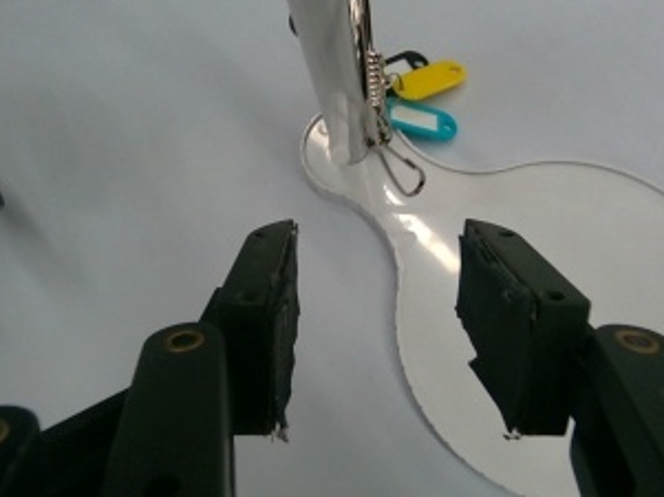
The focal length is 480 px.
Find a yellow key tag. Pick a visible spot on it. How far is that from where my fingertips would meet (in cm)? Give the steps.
Where the fingertips would meet: pixel (376, 259), depth ≈ 11.2 cm
Yellow key tag: pixel (426, 82), depth ≈ 28.2 cm
Ahead = object depth - fingertip depth = 28.2 - 11.2 = 17.0 cm
Right of the fingertips ≈ 4.3 cm
Down from the fingertips ≈ -9.4 cm
Straight-line distance = √(ahead² + right² + down²) = √(17.0² + 4.3² + (-9.4)²) = 19.9 cm
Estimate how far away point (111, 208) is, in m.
0.297
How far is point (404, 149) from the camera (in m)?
0.277
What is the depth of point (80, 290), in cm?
28.6
